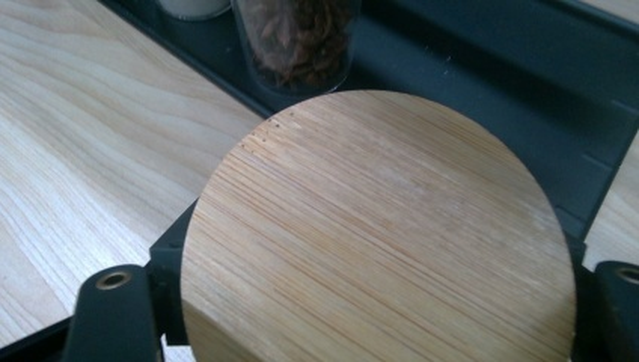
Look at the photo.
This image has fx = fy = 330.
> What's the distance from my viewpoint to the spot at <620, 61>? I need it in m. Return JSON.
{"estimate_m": 0.206}
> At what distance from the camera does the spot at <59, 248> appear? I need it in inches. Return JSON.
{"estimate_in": 6.7}
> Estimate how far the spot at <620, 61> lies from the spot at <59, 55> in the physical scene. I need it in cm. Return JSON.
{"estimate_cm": 36.5}
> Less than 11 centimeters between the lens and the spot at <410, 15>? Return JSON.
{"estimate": false}
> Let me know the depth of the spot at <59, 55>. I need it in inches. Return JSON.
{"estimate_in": 8.6}
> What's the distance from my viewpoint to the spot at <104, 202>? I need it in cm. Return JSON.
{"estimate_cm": 18.0}
